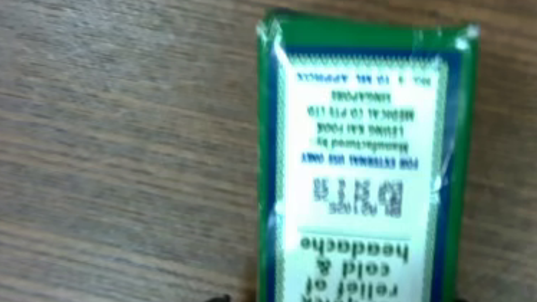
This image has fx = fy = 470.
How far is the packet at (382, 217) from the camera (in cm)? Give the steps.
Physical size ≈ 3.0 cm
Opposite edges: (260, 208), (459, 223)
Size in pixels = sqrt((459 - 260)^2 + (223 - 208)^2) = 200 px
Depth = focal length * physical size / size in pixels = 470 * 3.0 / 200 = 7.0 cm
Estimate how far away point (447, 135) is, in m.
0.07
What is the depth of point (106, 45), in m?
0.10
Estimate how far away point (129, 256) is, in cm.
10.2
